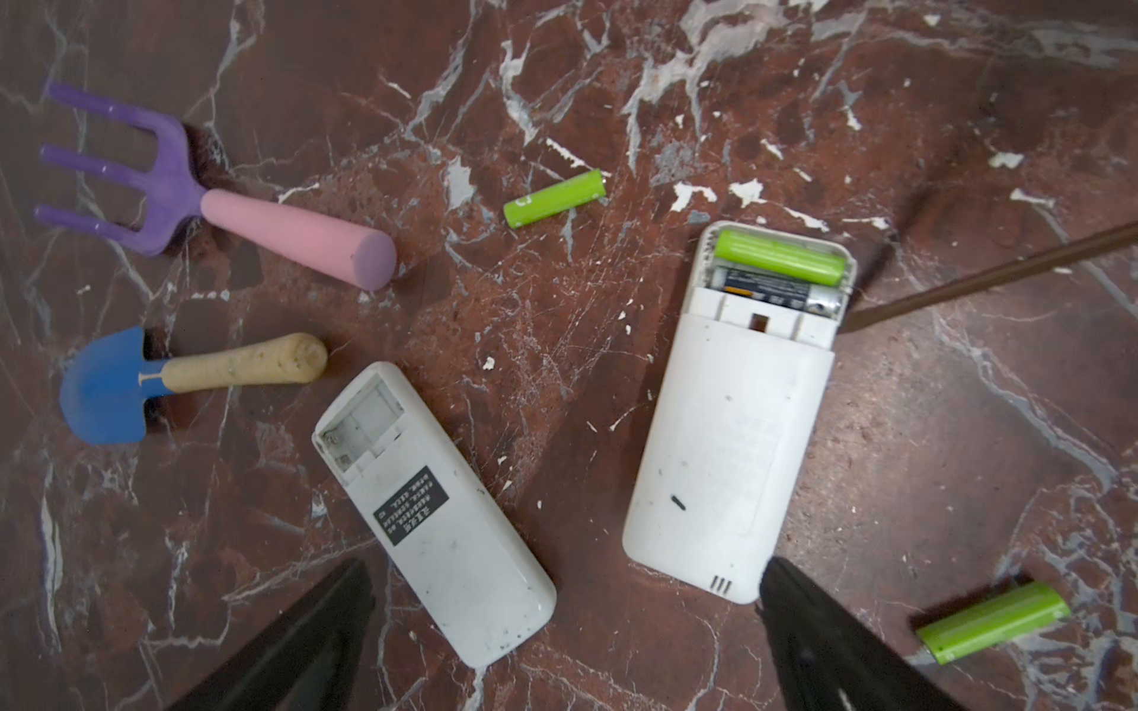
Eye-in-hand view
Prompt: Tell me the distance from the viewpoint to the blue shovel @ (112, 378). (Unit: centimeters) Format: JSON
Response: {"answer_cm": 23.0}

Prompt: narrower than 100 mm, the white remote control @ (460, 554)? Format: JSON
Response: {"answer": true}

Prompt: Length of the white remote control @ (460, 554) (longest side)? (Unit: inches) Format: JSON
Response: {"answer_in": 5.2}

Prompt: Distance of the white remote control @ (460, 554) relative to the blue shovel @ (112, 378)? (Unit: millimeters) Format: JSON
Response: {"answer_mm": 233}

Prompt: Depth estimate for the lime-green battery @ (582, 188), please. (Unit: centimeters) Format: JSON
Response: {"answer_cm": 16.1}

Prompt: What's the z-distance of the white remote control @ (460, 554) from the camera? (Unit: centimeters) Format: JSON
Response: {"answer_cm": 17.4}

